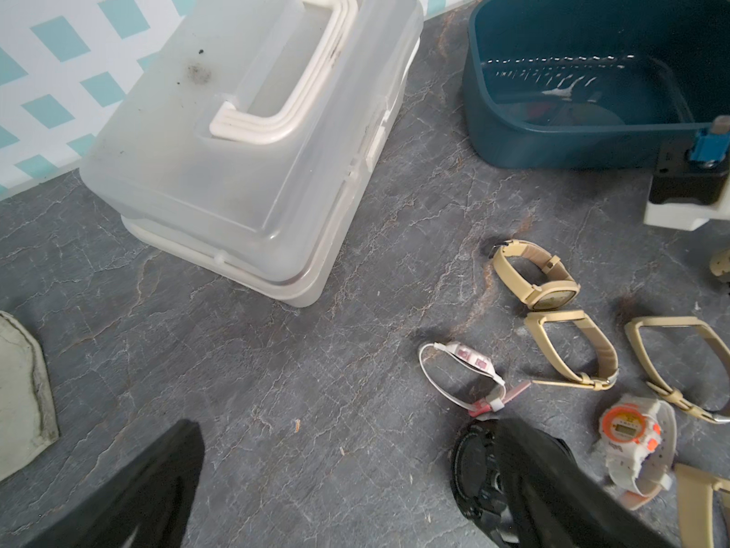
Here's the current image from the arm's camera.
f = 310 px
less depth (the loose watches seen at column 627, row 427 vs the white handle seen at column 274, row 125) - the white handle
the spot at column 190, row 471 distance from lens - 89 millimeters
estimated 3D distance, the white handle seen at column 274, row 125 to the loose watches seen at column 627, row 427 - 302 millimeters
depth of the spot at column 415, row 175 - 314 millimeters
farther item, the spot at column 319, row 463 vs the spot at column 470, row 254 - the spot at column 470, row 254
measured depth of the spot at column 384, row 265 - 284 millimeters
